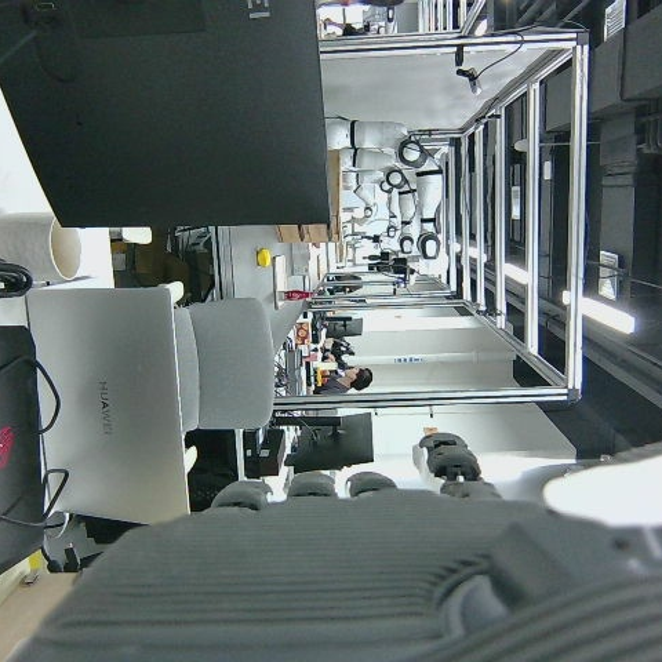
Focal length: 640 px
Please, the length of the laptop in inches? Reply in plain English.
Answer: The span of the laptop along its longest direction is 12.2 inches.
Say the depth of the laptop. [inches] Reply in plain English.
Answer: The laptop has a depth from the camera of 32.3 inches.
